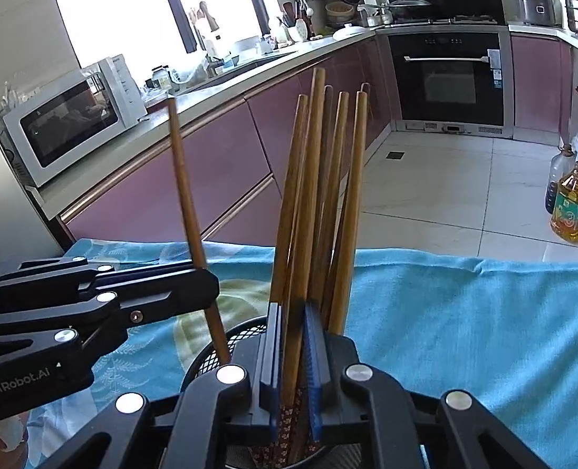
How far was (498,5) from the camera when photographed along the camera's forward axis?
4.836ft

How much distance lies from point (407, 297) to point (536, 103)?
6.983 feet

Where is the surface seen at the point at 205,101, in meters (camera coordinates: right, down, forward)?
(-0.259, -0.415, 0.929)

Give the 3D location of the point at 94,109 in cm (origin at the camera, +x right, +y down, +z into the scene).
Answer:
(-57.8, -37.1, 78.7)

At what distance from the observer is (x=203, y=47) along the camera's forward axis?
1.45 meters

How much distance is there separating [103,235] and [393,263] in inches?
28.34

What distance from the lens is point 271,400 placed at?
0.245 ft

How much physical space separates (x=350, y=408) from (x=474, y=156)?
208.8cm

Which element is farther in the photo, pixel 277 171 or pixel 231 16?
pixel 231 16

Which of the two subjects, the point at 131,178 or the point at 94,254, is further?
the point at 131,178

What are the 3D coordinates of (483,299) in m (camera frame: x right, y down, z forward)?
(0.167, 0.056, 0.239)

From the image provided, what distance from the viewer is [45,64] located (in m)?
0.87

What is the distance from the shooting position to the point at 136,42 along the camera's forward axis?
4.238 ft

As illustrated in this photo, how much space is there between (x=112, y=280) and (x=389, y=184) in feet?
5.81

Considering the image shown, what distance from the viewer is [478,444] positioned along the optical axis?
0.05 m

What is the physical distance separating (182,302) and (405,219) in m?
1.49

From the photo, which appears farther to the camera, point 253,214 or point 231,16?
point 231,16

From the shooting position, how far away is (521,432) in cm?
14.4

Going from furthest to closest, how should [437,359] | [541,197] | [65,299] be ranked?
[541,197], [437,359], [65,299]

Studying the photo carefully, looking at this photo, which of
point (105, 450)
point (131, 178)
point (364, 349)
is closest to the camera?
point (105, 450)

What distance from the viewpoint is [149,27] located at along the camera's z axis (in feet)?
4.36

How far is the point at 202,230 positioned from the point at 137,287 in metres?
0.92

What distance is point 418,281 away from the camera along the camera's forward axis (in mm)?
271
